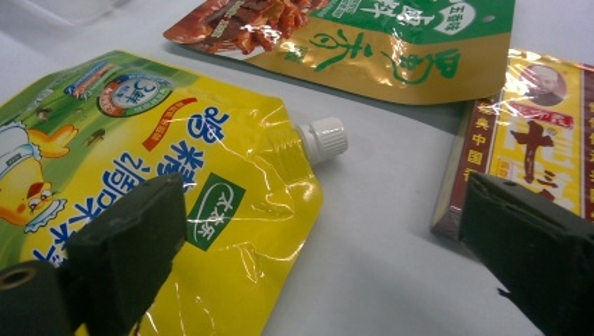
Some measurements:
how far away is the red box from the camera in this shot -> Around 5.4 in
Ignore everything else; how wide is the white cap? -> Around 0.8 in
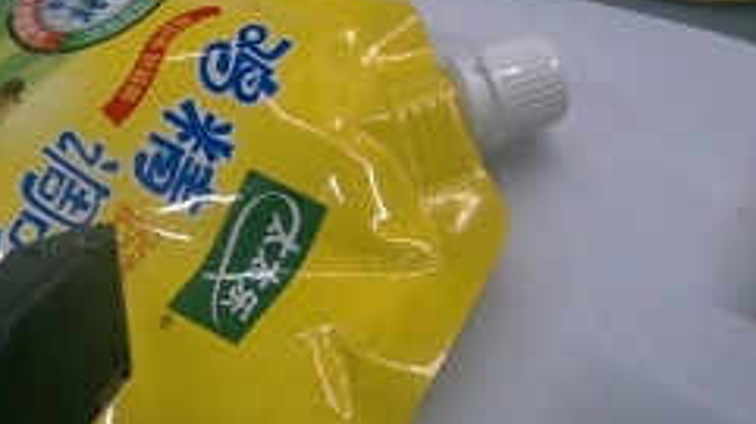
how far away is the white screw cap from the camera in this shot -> Around 5.5 in
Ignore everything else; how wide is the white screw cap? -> Around 0.9 in
